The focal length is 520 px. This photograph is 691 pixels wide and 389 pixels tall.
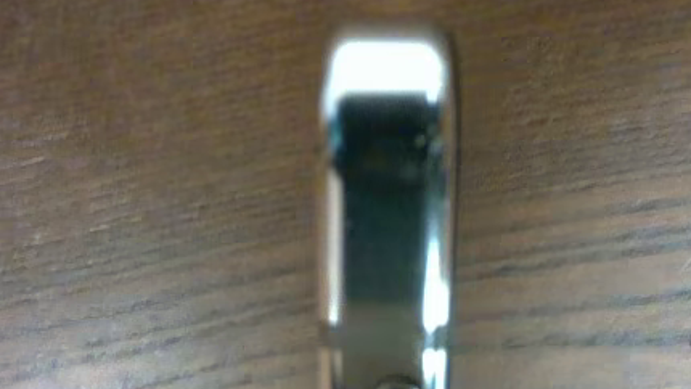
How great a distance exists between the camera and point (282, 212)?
10.3 centimetres

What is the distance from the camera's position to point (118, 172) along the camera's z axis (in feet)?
0.344

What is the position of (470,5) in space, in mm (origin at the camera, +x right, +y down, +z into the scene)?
(22, -34, 93)

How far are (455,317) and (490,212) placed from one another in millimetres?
22

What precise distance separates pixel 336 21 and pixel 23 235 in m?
0.074

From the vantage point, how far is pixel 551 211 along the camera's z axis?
97 mm

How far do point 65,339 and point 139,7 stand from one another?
0.068 metres

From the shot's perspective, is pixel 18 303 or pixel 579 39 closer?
pixel 579 39

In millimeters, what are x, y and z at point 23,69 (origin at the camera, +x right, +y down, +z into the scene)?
(-59, -23, 103)

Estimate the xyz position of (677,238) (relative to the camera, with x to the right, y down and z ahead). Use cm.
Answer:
(6.5, 0.9, 9.5)

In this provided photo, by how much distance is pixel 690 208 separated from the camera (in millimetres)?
94

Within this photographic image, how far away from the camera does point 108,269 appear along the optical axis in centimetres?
10.8

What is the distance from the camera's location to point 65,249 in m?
0.109

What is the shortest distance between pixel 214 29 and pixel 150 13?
12mm

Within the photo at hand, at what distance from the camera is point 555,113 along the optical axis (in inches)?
3.71

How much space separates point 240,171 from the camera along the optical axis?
102 mm

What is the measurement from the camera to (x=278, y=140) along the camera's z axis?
0.100 metres

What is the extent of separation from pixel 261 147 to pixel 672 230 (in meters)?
0.081
